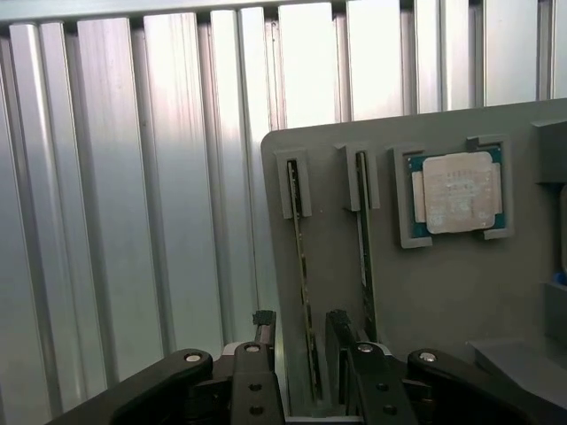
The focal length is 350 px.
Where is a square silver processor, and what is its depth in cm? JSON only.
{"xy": [457, 192], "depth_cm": 19.0}
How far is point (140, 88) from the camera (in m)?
0.21
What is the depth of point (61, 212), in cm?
21.8
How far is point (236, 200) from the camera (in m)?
0.22
